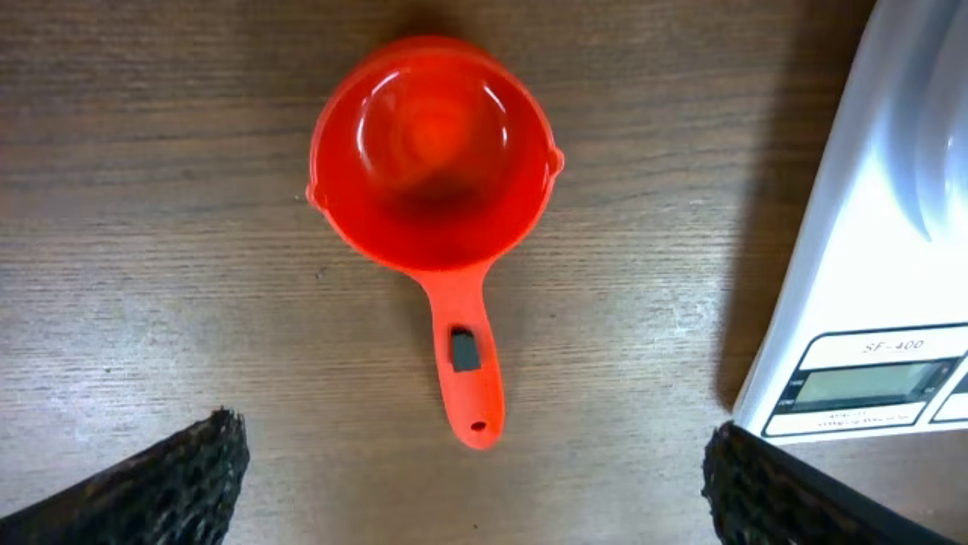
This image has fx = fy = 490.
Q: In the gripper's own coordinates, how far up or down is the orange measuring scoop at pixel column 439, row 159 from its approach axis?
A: It's 3.9 cm up in the gripper's frame.
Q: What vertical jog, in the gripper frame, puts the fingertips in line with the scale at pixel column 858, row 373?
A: Move the gripper 3.8 cm down.
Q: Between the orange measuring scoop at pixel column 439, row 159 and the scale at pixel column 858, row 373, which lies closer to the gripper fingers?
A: Should be the orange measuring scoop.
